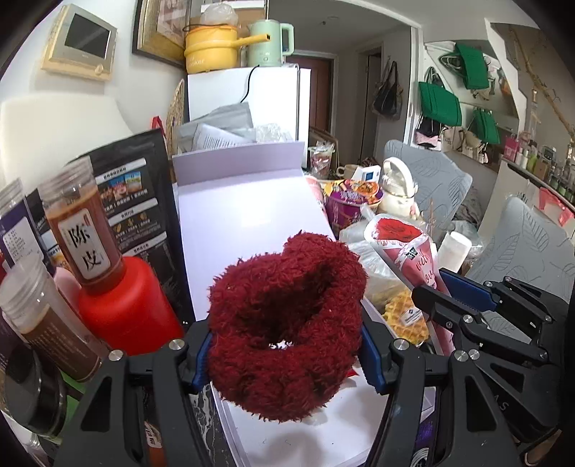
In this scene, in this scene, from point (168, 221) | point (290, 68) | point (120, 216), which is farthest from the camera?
point (290, 68)

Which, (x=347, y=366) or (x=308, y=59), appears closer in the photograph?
(x=347, y=366)

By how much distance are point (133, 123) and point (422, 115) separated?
6.333ft

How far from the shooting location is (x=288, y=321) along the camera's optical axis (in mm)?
86

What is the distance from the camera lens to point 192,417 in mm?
45

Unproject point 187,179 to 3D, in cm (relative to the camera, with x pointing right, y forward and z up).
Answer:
(-15.9, 32.1, 10.3)

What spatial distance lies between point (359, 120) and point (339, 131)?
1.913ft

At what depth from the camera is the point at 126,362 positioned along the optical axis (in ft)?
0.191

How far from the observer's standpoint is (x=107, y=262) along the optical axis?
0.148m

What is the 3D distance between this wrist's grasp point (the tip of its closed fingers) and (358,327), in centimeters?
5.6

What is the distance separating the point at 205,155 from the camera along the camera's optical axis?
1.002 ft

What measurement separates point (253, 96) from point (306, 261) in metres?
0.880

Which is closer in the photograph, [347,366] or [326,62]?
[347,366]

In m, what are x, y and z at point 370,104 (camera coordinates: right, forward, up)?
(1.088, 2.296, 1.789)

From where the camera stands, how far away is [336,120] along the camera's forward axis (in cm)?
315.1

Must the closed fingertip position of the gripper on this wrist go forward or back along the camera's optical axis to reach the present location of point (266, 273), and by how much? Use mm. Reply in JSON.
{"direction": "back", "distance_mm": 49}

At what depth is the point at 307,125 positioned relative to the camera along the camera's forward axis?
849 millimetres

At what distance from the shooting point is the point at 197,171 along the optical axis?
0.319 m

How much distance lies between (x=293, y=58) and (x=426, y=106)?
8.420 feet

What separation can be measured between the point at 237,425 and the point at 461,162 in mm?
2467

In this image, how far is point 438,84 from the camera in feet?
3.770

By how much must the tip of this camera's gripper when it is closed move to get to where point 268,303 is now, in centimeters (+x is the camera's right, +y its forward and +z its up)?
(-0.6, -5.1, 1.2)

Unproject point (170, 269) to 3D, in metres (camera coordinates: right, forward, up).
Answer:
(-0.165, 0.283, -0.039)

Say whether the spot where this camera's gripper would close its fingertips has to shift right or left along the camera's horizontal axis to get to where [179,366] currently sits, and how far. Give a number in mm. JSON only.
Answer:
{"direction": "left", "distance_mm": 39}

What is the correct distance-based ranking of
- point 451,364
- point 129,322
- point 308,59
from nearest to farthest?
point 451,364 → point 129,322 → point 308,59

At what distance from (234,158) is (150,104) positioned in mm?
509
